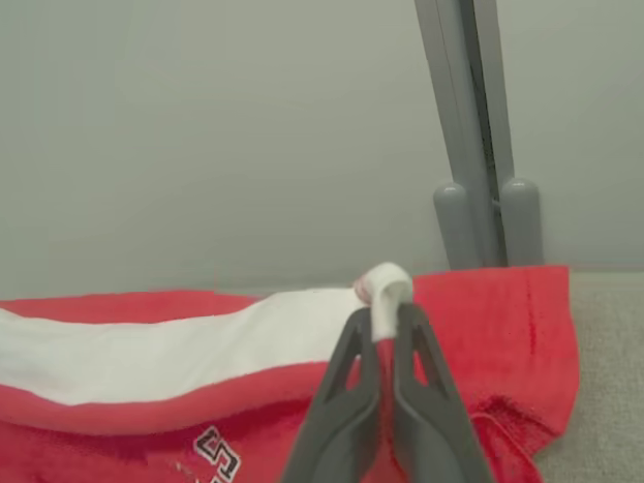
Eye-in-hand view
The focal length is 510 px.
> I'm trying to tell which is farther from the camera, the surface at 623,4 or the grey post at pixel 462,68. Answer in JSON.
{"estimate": "grey post at pixel 462,68"}
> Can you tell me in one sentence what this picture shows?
A dark gripper is holding a bit of red and white fabric that lies in front of a plain grey panel with grey posts.
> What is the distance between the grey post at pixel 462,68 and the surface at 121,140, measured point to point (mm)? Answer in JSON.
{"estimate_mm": 419}
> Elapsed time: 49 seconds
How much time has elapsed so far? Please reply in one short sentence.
49 seconds have elapsed.
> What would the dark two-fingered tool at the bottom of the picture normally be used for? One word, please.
Gripping
